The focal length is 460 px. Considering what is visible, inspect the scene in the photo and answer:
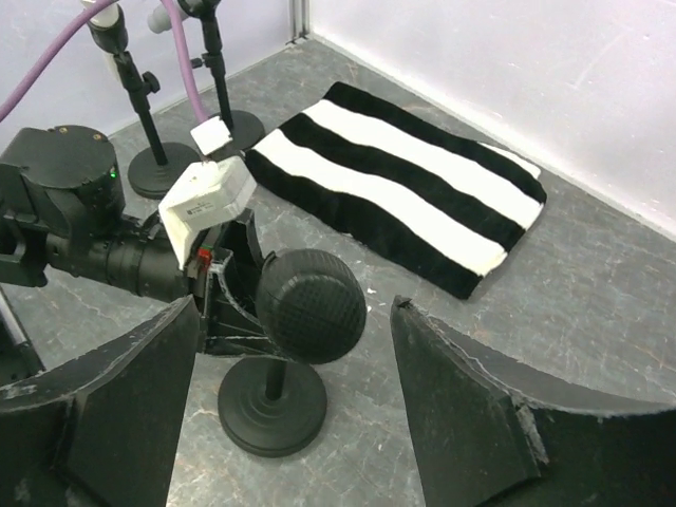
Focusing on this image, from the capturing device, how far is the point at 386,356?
0.518 meters

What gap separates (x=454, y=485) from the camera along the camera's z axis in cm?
9.4

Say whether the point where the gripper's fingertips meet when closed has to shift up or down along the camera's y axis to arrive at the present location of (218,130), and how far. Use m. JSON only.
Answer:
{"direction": "up", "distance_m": 0.098}

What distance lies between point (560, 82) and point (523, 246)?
24.2 cm

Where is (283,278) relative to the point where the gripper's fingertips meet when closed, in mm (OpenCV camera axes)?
(-5, -8, 12)

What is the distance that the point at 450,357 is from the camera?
0.097m

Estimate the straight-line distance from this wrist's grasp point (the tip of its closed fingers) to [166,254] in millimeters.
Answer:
204

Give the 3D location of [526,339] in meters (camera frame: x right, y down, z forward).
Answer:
(0.213, 0.098, 0.537)

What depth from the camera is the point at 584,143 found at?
682mm

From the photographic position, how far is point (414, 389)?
0.124 meters

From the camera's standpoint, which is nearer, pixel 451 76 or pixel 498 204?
pixel 498 204

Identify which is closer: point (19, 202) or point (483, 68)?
point (19, 202)

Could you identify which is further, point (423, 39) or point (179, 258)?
point (423, 39)

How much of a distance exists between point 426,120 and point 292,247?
339 millimetres

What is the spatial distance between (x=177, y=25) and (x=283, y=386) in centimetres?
33.8

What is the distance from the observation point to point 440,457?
103 millimetres

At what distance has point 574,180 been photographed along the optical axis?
71.2 centimetres

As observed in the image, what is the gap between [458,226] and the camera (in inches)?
23.36

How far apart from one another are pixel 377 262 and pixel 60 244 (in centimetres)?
37.7

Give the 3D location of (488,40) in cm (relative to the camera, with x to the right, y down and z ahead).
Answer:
(22.4, -31.9, 70.2)

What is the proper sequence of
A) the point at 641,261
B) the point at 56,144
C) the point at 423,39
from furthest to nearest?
the point at 423,39, the point at 641,261, the point at 56,144

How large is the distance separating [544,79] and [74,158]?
0.638m

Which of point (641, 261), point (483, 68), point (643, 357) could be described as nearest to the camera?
point (643, 357)

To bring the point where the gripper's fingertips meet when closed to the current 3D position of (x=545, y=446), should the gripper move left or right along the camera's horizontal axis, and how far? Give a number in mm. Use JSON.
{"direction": "right", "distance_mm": 42}

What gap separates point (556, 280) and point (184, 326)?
21.89 inches

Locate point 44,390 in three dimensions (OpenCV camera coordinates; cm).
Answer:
(-4.8, 2.3, 7.1)

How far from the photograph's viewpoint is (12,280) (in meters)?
0.324
